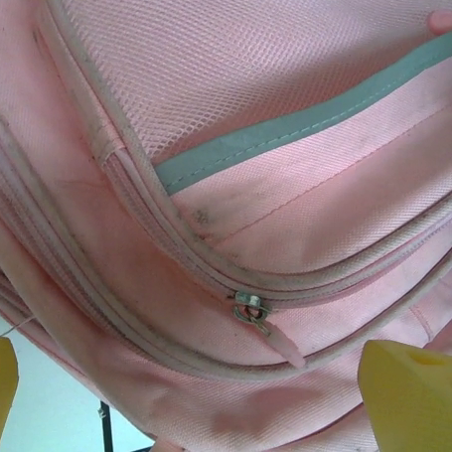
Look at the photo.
The lateral correction needed for the bag at (x=263, y=94) is to the right.
Along the camera's viewing axis, the bag at (x=263, y=94) is 0.141 metres out.
In the gripper frame, the bag at (x=263, y=94)'s up/down displacement from the approach line is 0.049 metres up.
